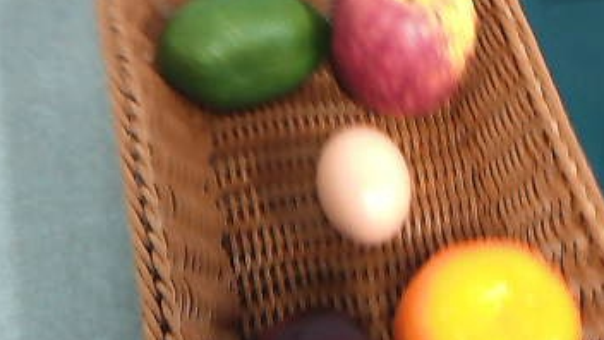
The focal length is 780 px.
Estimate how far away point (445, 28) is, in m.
0.361
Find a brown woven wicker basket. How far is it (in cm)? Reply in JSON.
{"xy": [241, 253], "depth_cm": 36.8}
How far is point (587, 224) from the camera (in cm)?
34.0
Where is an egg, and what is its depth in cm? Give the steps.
Position in the image: (362, 181)
Opposite edges: (363, 126), (363, 244)
Span in pixels = 244 - 126 = 118 px
Real span ~ 5.6 cm
Distance = focal length * real span / span in pixels = 780 * 5.6 / 118 = 37.0 cm
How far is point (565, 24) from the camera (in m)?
0.469
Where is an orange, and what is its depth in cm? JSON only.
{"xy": [488, 318], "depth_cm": 30.4}
